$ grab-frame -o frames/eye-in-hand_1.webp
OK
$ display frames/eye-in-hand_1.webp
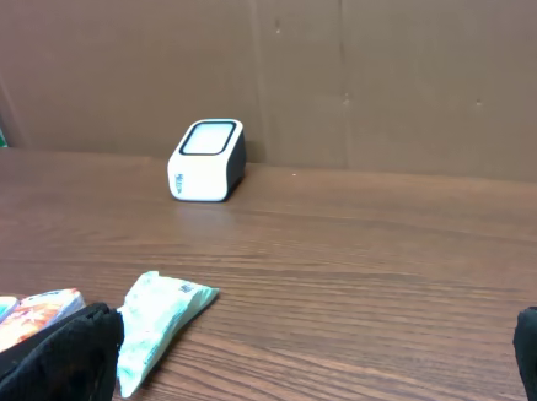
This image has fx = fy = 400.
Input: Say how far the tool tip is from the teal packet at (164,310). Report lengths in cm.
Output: 28.6 cm
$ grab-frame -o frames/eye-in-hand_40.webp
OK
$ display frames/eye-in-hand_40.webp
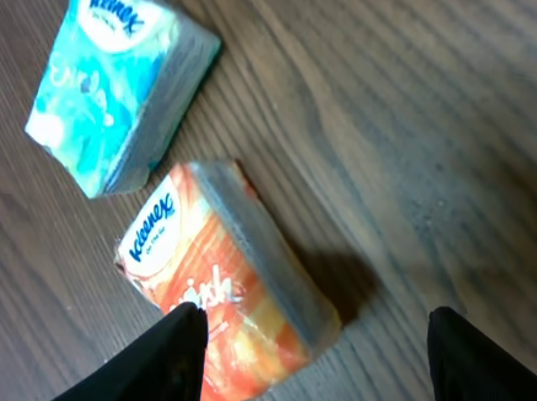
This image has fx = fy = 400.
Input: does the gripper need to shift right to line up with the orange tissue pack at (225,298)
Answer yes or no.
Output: No
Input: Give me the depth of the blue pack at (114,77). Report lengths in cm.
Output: 13.7 cm
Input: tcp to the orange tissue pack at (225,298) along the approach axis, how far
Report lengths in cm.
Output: 2.1 cm
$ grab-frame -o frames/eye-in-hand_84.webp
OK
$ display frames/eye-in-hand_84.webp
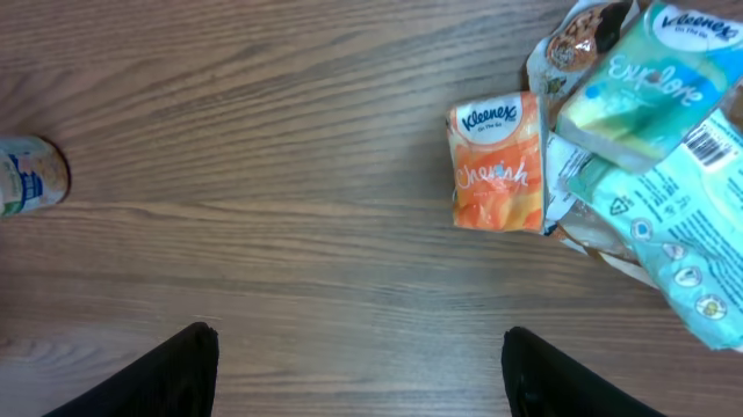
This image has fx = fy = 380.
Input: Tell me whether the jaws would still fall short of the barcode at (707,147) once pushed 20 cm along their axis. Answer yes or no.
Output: No
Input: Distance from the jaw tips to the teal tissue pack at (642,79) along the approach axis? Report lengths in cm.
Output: 11.1 cm
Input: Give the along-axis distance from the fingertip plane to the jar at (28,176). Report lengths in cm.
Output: 22.1 cm
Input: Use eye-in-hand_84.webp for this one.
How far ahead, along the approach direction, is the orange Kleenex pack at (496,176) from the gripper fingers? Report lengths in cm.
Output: 12.7 cm
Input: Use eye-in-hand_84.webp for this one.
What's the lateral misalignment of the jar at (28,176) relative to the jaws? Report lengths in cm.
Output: 28.7 cm to the left
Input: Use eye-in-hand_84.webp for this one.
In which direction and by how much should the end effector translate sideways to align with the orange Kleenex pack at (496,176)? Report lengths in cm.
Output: 7.1 cm to the right
